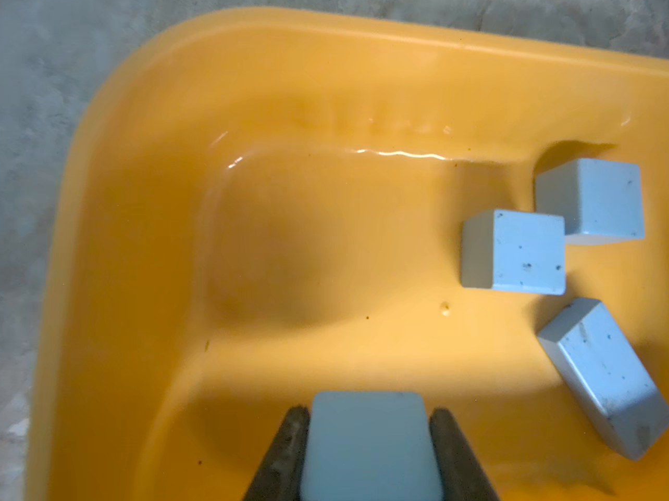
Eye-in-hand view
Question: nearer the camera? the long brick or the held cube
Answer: The held cube.

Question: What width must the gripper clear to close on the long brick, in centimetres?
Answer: 3.1cm.

